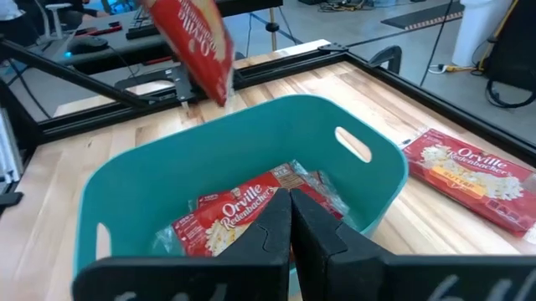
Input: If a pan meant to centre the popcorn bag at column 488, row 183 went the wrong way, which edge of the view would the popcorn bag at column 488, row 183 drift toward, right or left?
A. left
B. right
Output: B.
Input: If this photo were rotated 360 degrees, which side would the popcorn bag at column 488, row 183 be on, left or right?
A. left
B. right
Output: B.
